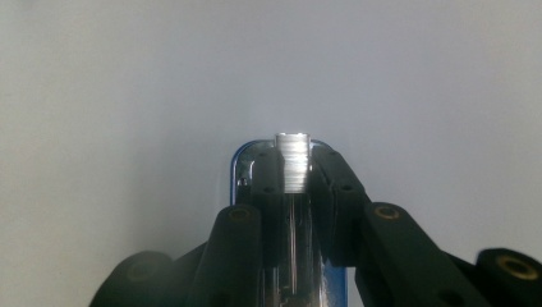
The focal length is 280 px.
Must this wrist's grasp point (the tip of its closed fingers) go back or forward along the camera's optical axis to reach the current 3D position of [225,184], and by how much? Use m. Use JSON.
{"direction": "forward", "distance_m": 0.036}

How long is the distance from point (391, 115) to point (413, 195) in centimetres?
4.6

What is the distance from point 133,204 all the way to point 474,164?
0.185m

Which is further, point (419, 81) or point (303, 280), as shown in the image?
point (419, 81)

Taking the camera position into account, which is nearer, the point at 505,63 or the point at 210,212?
the point at 210,212

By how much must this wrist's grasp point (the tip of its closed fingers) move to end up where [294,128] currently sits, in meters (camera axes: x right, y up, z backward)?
(0.005, 0.020, -0.044)

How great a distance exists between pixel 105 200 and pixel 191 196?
4.5 centimetres

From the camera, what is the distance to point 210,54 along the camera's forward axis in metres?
0.169

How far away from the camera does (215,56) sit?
169 mm

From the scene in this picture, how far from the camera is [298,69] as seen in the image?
166 mm

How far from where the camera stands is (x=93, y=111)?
159mm

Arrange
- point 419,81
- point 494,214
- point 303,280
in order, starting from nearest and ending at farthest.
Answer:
point 303,280 → point 494,214 → point 419,81

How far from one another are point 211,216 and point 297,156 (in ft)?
0.219

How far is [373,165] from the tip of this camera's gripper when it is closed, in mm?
61

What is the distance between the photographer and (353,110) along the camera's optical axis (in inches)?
6.28

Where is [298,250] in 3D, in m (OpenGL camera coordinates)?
(0.010, -0.033, -0.096)

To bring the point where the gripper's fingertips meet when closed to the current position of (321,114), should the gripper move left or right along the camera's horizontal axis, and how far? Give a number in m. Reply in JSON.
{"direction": "right", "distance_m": 0.020}

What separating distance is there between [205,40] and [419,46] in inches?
5.23

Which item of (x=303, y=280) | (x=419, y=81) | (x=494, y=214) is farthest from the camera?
(x=419, y=81)

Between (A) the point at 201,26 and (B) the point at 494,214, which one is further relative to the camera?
(A) the point at 201,26

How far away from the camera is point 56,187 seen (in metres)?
0.148

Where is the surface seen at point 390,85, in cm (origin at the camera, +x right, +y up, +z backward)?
(7.1, 4.0, -16.4)

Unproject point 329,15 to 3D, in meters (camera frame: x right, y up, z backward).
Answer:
(0.037, 0.087, -0.176)

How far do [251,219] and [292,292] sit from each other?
3.9 centimetres

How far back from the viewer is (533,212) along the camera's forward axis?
14.4 cm

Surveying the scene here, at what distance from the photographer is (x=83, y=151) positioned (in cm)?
15.3

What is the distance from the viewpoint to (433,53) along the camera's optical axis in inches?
6.66
